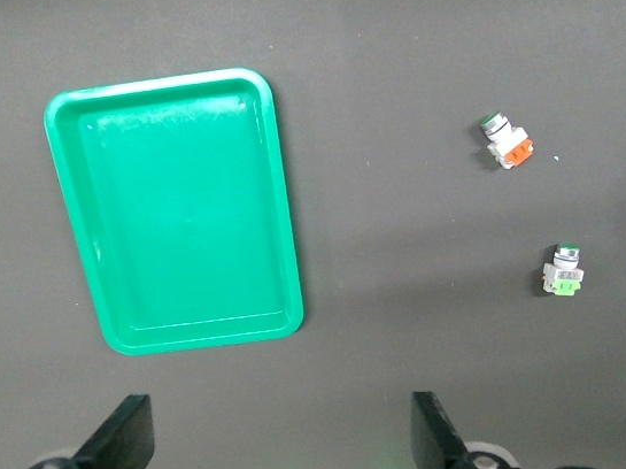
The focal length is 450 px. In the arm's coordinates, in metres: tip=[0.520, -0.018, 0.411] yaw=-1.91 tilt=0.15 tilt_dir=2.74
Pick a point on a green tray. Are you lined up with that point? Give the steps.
Green tray: at (168, 163)
Spot straight below the gripper: (305, 225)
Error right in the picture: about -0.166 m
Error up in the picture: about 0.082 m
Picture right, in the arm's axes = (cos(yaw), sin(yaw)) = (cos(-1.91), sin(-1.91)) = (-0.333, -0.943)
Picture up, in the arm's axes = (-sin(yaw), cos(yaw)) = (0.943, -0.333)
Move = error right * picture right + error up * picture up = -0.166 * (-0.333, -0.943) + 0.082 * (0.943, -0.333) = (0.133, 0.129) m
Goal = tip + move = (0.520, -0.018) + (0.133, 0.129) = (0.653, 0.111) m
Length of the move = sqrt(0.133^2 + 0.129^2) = 0.185 m
Lined up (within 0.02 m)? 0.185 >= 0.02, so no
